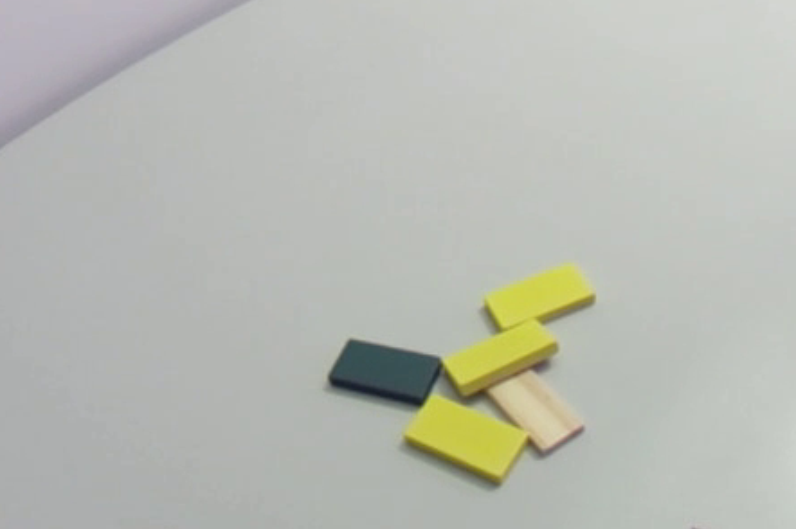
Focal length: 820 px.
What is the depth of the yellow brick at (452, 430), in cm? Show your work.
True size: about 4.1 cm
Opposite edges: (417, 415), (515, 459)
Size in the image = sqrt((515 - 417)^2 + (459 - 415)^2) = 107 px
Distance = focal length * true size / size in the image = 820 * 4.1 / 107 = 31.4 cm
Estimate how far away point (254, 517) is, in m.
0.29
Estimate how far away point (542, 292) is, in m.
0.34
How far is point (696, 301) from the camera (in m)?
0.33
